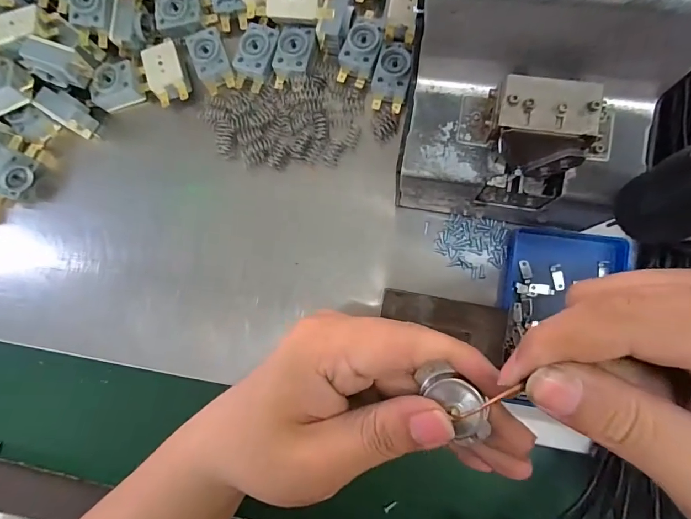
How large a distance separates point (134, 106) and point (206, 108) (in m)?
0.078

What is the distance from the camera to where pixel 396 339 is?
0.157 metres

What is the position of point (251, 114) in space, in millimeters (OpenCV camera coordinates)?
(-72, -111, 308)

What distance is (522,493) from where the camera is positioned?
0.934 ft

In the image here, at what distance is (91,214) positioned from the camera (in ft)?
1.170

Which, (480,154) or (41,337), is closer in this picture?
(480,154)

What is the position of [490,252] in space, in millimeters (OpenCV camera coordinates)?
(101, -5, 279)

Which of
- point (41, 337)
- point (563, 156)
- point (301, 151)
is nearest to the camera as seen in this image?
point (563, 156)

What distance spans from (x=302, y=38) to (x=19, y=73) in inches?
8.58

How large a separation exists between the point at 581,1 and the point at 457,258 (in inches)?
6.32

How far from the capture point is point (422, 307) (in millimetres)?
256

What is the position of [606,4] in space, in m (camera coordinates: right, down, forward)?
(0.099, -0.096, 0.152)

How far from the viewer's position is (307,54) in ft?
0.978

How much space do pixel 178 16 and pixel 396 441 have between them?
0.341m

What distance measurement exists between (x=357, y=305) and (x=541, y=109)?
168 mm

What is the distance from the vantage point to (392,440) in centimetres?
15.3

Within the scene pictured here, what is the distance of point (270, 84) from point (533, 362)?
0.901ft

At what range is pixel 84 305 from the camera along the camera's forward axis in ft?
1.194

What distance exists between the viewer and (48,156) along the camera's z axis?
0.339 metres

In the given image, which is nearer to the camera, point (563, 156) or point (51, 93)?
point (563, 156)

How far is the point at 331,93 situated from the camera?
1.013 feet

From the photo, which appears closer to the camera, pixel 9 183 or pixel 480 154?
pixel 480 154

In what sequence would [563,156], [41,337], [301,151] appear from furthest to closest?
[41,337]
[301,151]
[563,156]
